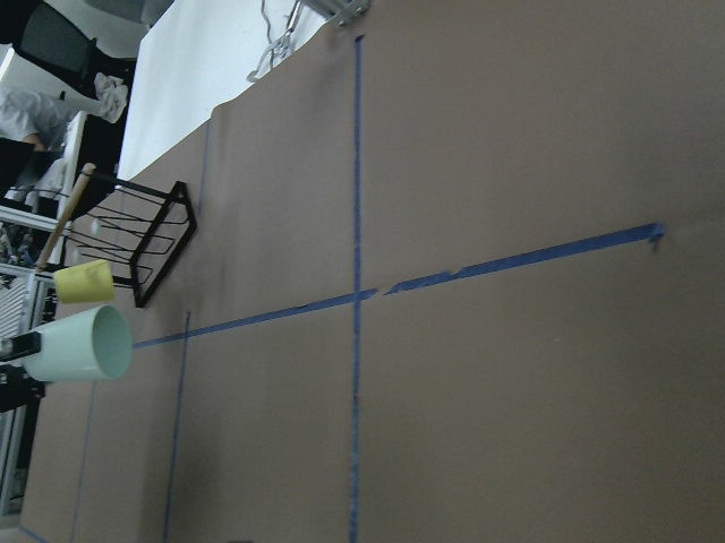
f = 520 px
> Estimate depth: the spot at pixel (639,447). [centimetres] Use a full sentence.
Measured from the camera, the spot at pixel (639,447) is 34.5 centimetres away.
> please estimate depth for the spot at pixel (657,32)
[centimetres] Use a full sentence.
The spot at pixel (657,32) sits 39.3 centimetres from the camera.
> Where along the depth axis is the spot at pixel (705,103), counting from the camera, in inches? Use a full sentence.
In this image, the depth of the spot at pixel (705,103) is roughly 14.1 inches.
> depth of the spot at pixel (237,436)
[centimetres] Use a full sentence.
The camera sees the spot at pixel (237,436) at a depth of 70.2 centimetres.
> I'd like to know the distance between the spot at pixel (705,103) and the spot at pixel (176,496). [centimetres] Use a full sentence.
As the crow flies, the spot at pixel (705,103) to the spot at pixel (176,496) is 81.5 centimetres.
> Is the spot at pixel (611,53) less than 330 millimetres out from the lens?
no
